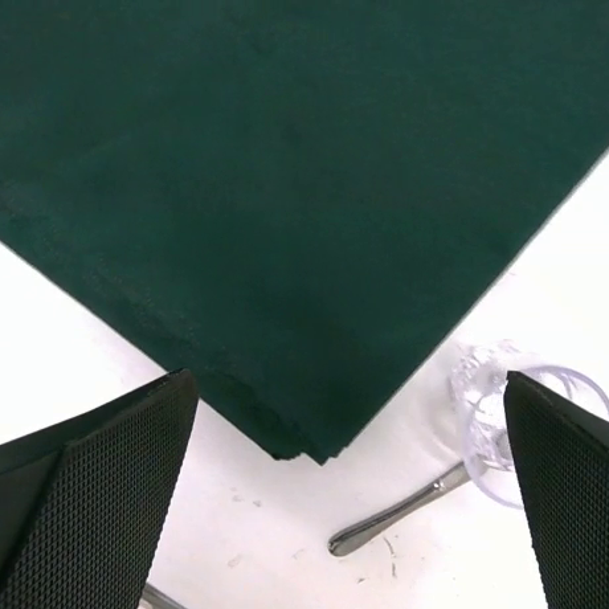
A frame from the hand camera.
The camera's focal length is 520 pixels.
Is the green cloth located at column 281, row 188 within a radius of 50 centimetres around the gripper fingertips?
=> Yes
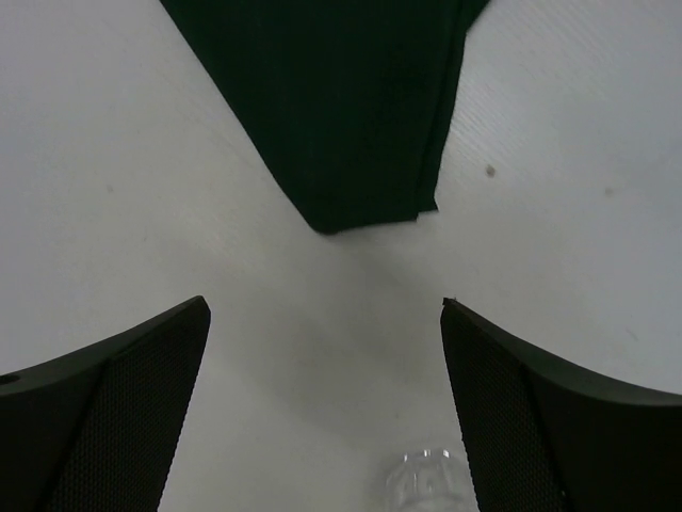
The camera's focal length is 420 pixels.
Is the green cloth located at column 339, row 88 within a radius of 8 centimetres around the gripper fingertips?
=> No
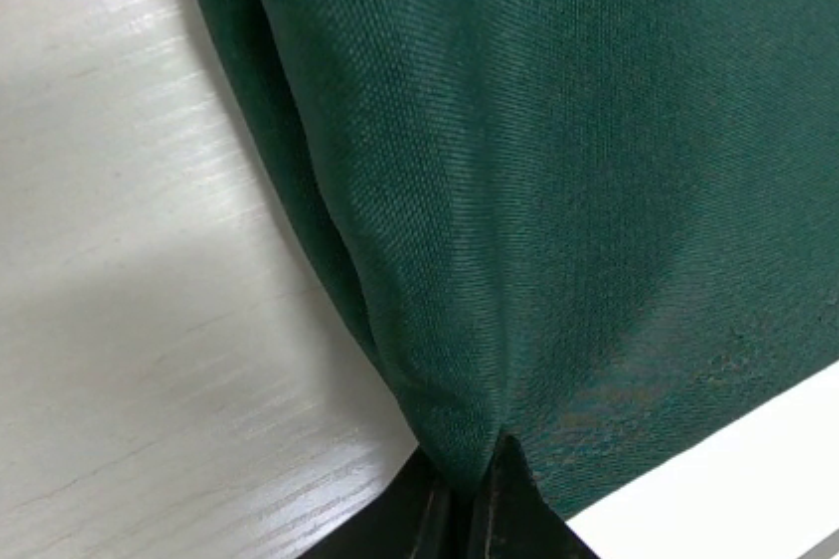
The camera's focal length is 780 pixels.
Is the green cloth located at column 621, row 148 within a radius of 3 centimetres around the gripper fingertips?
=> No
